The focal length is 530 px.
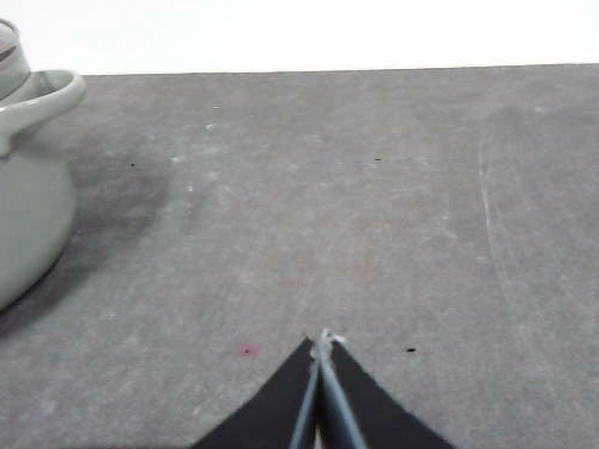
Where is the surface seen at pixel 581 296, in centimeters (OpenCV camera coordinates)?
(17.0, 4.3, 31.5)

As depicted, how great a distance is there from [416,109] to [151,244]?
1.128ft

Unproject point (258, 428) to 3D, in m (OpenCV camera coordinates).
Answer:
(-0.007, 0.032, 0.084)

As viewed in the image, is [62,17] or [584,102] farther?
[62,17]

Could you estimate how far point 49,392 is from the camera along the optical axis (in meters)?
0.275

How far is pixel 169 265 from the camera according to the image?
1.194 feet

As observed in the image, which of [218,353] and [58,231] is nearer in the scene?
[218,353]

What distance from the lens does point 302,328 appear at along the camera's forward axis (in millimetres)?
305

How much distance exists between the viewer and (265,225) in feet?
1.319

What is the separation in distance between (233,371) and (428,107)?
0.422m

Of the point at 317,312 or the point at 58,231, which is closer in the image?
the point at 317,312

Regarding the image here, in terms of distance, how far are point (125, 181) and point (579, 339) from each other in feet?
1.216

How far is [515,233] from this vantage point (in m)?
0.377

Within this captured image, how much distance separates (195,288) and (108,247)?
85 millimetres

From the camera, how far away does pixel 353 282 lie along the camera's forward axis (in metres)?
0.339

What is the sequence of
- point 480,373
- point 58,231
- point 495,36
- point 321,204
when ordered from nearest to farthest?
point 480,373 < point 58,231 < point 321,204 < point 495,36

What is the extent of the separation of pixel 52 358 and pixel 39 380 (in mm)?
16

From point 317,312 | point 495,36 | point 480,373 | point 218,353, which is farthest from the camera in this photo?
point 495,36

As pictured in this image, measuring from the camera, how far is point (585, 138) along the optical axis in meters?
0.508

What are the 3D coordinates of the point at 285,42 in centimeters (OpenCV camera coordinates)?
(-1.7, -23.6, 70.8)

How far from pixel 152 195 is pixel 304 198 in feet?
0.412

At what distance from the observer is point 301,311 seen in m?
0.317

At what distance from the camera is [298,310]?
0.318m
